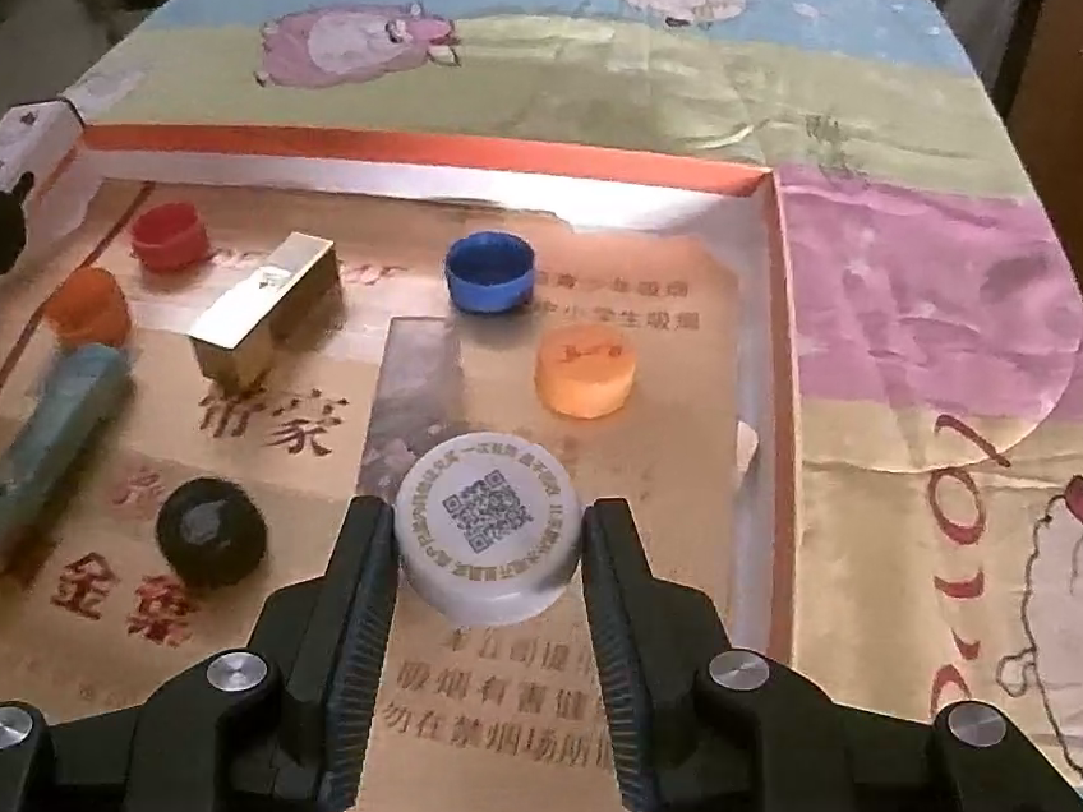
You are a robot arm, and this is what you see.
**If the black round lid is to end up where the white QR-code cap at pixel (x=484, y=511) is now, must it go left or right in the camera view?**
Right

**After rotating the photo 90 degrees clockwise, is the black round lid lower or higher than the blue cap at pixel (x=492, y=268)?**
Higher

